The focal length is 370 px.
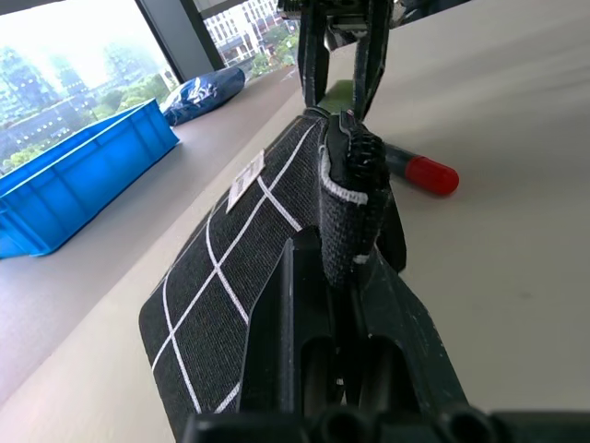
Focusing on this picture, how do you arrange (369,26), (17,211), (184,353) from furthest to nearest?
1. (17,211)
2. (369,26)
3. (184,353)

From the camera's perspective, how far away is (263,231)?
139 mm

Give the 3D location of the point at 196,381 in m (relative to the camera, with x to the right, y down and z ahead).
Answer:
(-0.037, 0.059, 0.135)

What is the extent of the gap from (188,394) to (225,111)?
2.009 feet

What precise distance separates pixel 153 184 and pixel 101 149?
81mm

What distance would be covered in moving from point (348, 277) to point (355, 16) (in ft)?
0.68

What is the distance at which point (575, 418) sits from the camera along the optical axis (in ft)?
0.16

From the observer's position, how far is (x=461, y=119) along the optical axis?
0.28 m

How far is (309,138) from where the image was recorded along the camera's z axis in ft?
0.47

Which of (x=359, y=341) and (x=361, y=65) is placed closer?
(x=359, y=341)

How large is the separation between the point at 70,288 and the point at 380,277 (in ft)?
1.07

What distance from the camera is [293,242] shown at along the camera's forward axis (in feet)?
0.26

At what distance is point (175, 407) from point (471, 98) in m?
0.30

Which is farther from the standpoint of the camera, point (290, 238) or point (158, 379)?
point (158, 379)

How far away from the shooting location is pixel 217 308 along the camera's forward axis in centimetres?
14.2

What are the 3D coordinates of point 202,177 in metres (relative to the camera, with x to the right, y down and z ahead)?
(-0.107, -0.053, 0.421)

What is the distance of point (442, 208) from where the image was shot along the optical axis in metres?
0.20

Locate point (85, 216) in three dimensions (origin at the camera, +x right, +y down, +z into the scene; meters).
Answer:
(-0.258, -0.008, 0.445)

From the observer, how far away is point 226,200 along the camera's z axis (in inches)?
6.87

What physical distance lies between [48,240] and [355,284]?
451 millimetres

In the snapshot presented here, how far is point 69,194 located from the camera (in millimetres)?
434

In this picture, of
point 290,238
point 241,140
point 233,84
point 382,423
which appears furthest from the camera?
point 233,84

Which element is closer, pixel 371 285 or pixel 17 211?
pixel 371 285
